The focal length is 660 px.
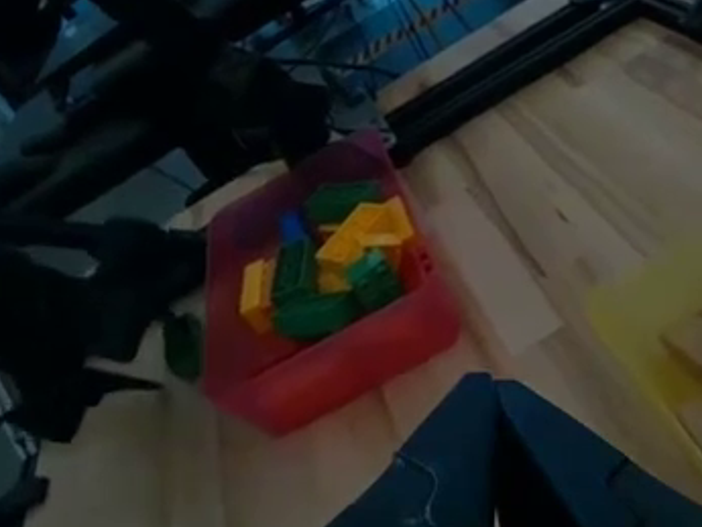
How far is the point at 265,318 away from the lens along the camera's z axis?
569mm

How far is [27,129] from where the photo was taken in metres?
1.222

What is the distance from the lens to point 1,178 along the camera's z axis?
1.074 meters

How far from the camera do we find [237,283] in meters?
0.606

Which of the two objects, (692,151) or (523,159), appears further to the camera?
(523,159)

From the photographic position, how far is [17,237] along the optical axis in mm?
645

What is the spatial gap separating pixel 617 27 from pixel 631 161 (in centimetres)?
22.1

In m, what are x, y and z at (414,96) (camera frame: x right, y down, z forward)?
(0.074, -0.190, 0.761)

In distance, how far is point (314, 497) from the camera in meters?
0.441

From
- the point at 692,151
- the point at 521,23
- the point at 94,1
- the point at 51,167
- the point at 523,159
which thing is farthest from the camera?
the point at 51,167

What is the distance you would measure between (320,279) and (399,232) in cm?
7.8

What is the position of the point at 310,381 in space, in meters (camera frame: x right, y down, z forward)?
(-0.027, 0.082, 0.466)

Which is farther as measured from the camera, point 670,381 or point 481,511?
point 670,381

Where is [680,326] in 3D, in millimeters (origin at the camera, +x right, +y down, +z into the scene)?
(188, 36, 357)

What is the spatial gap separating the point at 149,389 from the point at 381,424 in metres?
0.268

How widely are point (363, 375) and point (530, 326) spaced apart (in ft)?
0.400

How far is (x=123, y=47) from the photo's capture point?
1019 millimetres

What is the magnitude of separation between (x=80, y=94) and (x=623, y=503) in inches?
45.43

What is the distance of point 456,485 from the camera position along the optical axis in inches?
2.64

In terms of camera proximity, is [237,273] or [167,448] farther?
[237,273]

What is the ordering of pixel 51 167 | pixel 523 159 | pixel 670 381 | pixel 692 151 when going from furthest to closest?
pixel 51 167
pixel 523 159
pixel 692 151
pixel 670 381

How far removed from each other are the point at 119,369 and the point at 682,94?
1.911 feet

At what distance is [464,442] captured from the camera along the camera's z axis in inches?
3.06
